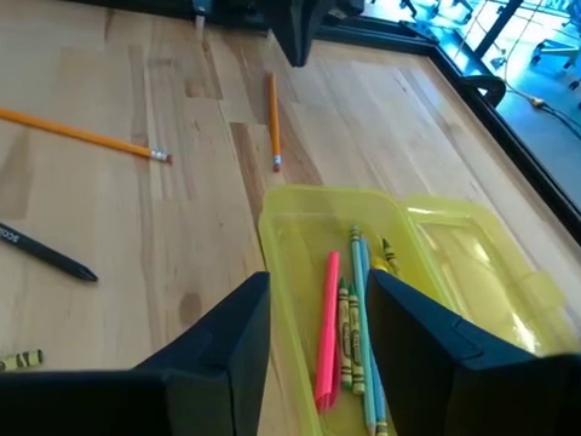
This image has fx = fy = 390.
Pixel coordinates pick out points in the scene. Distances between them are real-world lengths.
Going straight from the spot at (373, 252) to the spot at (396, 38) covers 48 cm.
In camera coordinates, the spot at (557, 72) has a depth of 366 cm.
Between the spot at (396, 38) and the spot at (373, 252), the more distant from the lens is the spot at (396, 38).
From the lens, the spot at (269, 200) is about 35 cm away.
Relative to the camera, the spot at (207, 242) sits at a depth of 33 cm.
